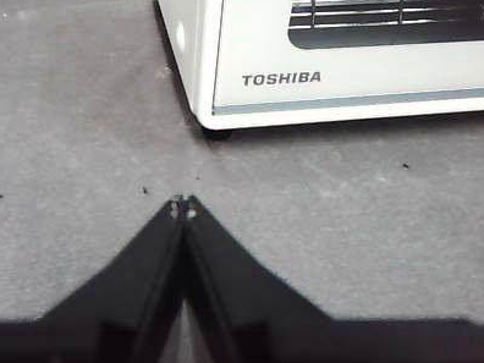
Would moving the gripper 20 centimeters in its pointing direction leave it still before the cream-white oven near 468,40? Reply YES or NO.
NO

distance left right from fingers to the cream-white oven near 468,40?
14.2 centimeters to the right

